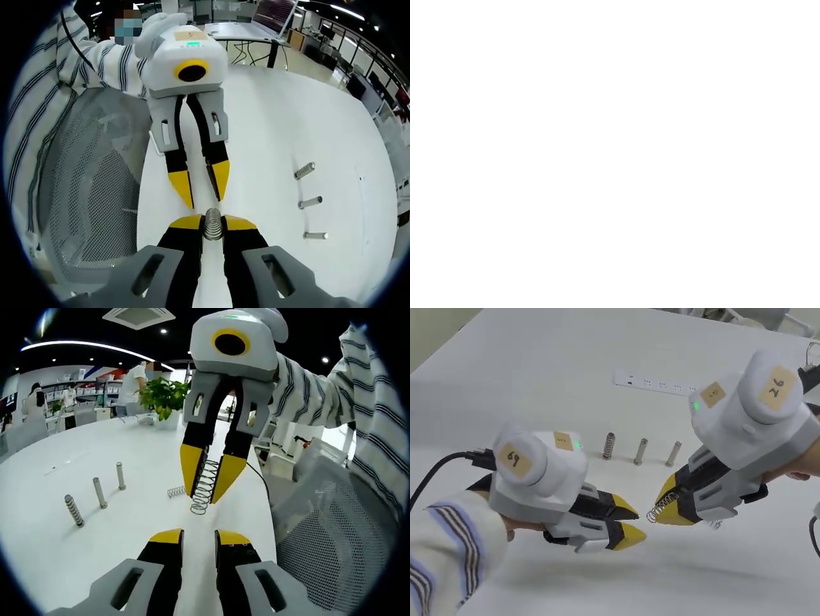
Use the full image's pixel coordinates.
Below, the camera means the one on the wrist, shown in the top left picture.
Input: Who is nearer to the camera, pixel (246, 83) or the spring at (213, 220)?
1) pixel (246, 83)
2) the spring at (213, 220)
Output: 2
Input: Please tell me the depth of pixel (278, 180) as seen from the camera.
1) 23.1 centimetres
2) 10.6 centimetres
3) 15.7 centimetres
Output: 1
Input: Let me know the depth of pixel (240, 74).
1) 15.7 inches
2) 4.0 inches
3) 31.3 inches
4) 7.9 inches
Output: 1
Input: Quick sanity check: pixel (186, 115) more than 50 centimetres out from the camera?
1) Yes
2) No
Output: 2
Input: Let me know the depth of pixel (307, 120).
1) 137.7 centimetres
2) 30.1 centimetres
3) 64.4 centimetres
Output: 2
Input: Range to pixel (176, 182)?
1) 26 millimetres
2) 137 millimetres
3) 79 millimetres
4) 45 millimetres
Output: 2
